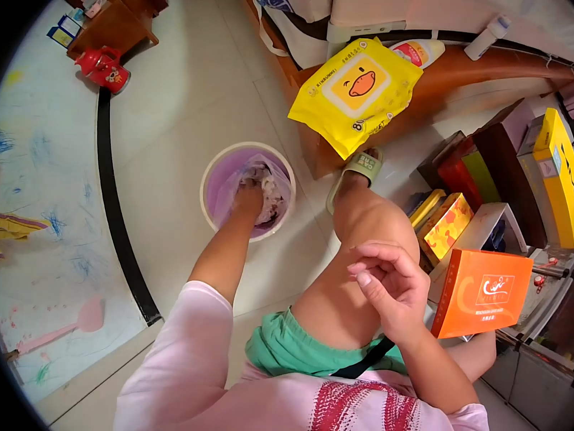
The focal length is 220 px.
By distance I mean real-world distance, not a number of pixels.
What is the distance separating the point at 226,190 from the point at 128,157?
695 mm

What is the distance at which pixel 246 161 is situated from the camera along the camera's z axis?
1.592 feet

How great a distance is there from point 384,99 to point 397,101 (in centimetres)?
2.0

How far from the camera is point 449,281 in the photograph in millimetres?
286

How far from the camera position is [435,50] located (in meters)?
0.232

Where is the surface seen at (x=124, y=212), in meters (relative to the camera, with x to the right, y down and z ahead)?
(-0.753, -0.012, 0.814)

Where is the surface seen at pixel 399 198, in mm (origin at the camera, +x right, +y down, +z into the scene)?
(371, -57, 661)

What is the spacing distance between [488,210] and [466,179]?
152mm

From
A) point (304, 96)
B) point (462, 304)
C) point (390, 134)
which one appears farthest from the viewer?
point (390, 134)

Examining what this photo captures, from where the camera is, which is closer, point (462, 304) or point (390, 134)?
point (462, 304)

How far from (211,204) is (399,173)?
908 millimetres

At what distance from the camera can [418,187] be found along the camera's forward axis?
2.164 ft

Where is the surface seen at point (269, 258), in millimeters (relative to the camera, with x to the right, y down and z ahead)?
(-63, 148, 757)

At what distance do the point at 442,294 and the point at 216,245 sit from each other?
399 millimetres

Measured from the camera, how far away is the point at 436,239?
15.58 inches

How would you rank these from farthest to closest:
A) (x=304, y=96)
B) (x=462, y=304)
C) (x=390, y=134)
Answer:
(x=390, y=134) > (x=462, y=304) > (x=304, y=96)

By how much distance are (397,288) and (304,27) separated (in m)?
0.380

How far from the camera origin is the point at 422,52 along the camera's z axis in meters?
0.232

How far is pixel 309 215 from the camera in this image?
0.727 m

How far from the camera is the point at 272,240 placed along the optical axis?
750 mm

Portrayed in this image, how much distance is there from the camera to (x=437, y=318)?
0.292 m

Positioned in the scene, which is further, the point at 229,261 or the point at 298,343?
the point at 229,261

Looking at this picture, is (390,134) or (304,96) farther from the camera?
(390,134)
